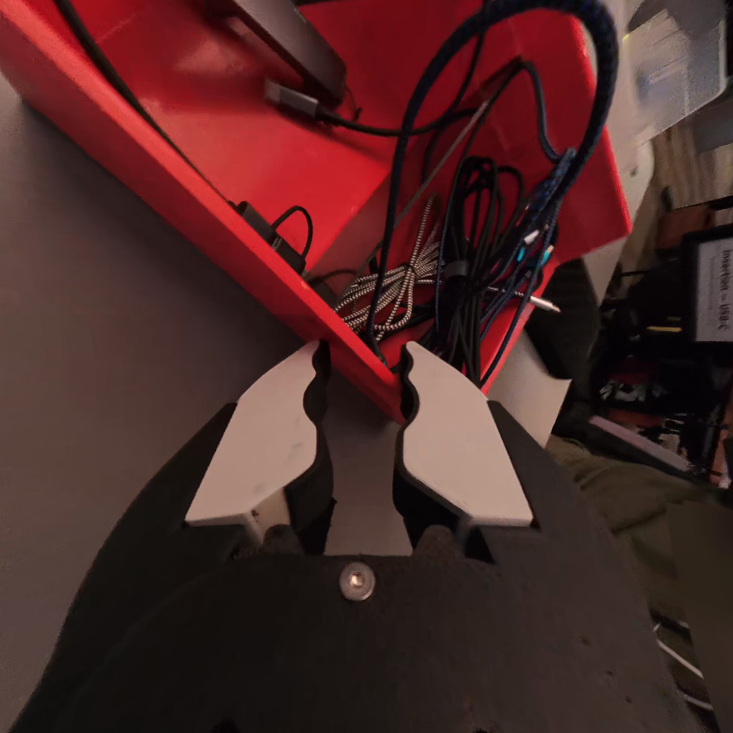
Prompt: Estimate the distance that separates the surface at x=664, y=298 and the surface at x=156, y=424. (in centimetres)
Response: The vector from the surface at x=664, y=298 to the surface at x=156, y=424 has a length of 200.0 cm.

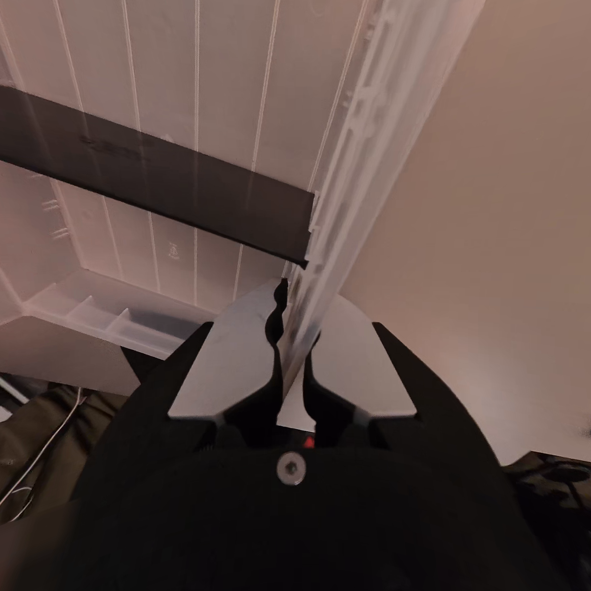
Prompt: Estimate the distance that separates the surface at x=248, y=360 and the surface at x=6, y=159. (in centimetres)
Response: The vector from the surface at x=248, y=360 to the surface at x=6, y=159 has a length of 11.7 cm.

